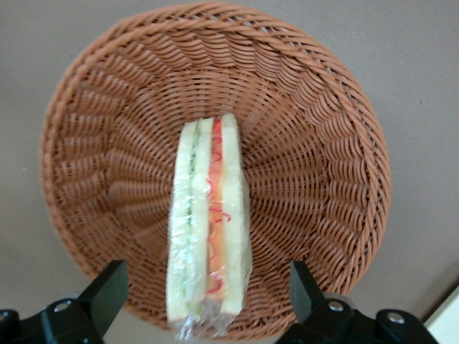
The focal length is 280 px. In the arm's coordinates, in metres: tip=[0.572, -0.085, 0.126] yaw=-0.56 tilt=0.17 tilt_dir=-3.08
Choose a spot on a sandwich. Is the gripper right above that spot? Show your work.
Sandwich: pixel (209, 223)
Spot straight below the gripper: (217, 247)
Gap right in the picture ≈ -0.007 m
Gap up in the picture ≈ 0.012 m
Picture right, in the arm's axes = (cos(yaw), sin(yaw)) = (cos(-0.56), sin(-0.56)) = (0.847, -0.531)
Picture up, in the arm's axes = (-sin(yaw), cos(yaw)) = (0.531, 0.847)
Move = gap right × picture right + gap up × picture up = -0.007 × (0.847, -0.531) + 0.012 × (0.531, 0.847) = (0.000, 0.014) m
Goal = tip + move = (0.572, -0.085) + (0.000, 0.014) = (0.572, -0.071) m
Length of the move = √(0.000² + 0.014²) = 0.014 m
Lined up (within 0.02 m)? 0.014 < 0.02, so yes
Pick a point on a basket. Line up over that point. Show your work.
Basket: pixel (309, 122)
Spot straight below the gripper: (217, 247)
Gap right in the picture ≈ 0.067 m
Gap up in the picture ≈ 0.074 m
Picture right, in the arm's axes = (cos(yaw), sin(yaw)) = (cos(-0.56), sin(-0.56)) = (0.847, -0.531)
Picture up, in the arm's axes = (-sin(yaw), cos(yaw)) = (0.531, 0.847)
Move = gap right × picture right + gap up × picture up = 0.067 × (0.847, -0.531) + 0.074 × (0.531, 0.847) = (0.096, 0.027) m
Goal = tip + move = (0.572, -0.085) + (0.096, 0.027) = (0.668, -0.058) m
Length of the move = √(0.096² + 0.027²) = 0.100 m
Lined up before the move (within 0.02 m)? 0.100 ≥ 0.02, so no
